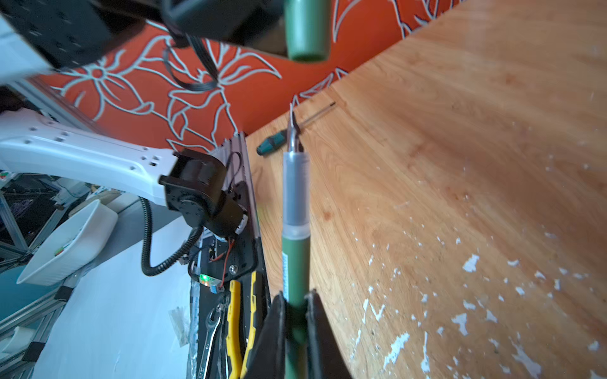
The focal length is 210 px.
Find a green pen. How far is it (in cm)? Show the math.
Position in the image: (298, 206)
Opposite edges: (282, 241), (309, 241)
Span in the image = 309 - 282 = 27 px
Real span ≈ 1.1 cm
Depth = focal length × real span / span in the image = 210 × 1.1 / 27 = 8.6 cm
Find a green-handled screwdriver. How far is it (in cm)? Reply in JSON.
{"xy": [275, 141], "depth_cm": 48.0}
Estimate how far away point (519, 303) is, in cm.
19.0
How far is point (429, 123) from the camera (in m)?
0.353
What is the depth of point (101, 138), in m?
0.284
